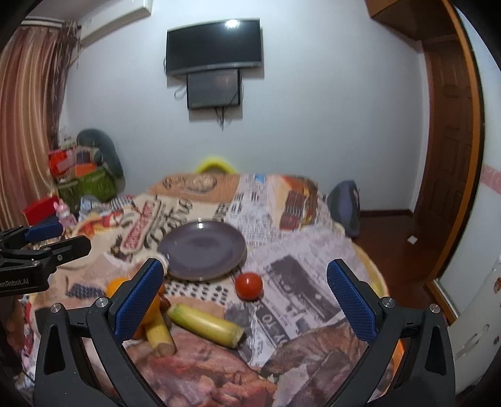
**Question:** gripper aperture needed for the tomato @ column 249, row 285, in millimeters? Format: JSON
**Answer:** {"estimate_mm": 48}

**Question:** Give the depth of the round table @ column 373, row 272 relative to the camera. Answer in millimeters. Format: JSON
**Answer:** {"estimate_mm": 366}

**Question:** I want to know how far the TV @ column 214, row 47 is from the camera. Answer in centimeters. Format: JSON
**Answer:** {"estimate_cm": 104.3}

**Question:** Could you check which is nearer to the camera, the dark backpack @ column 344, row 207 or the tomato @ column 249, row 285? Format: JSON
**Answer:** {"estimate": "tomato"}

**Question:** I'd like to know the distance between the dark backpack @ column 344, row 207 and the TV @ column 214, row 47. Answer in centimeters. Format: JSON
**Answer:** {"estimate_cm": 154.7}

